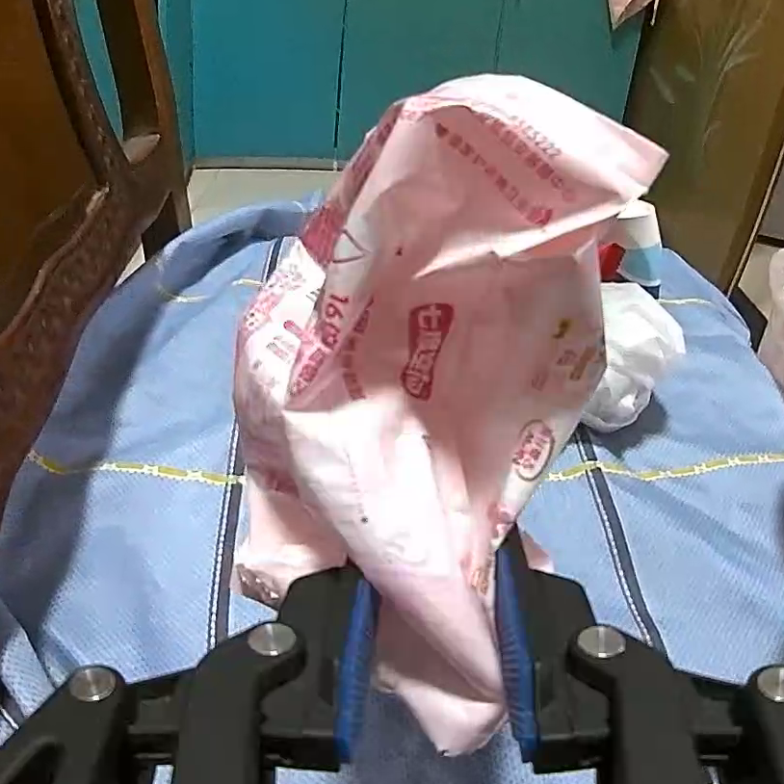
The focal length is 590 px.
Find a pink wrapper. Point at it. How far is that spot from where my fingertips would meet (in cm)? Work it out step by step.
Where the fingertips would meet: at (431, 537), depth ≈ 13.1 cm
Pink wrapper: at (438, 379), depth ≈ 10.3 cm
Ahead = object depth − fingertip depth = 10.3 − 13.1 = -2.8 cm
Right of the fingertips ≈ 0.1 cm
Down from the fingertips ≈ -3.5 cm
Straight-line distance = √(ahead² + right² + down²) = √((-2.8)² + 0.1² + (-3.5)²) = 4.5 cm
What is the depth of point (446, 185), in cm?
9.4
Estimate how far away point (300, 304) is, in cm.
10.4
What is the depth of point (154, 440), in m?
0.258
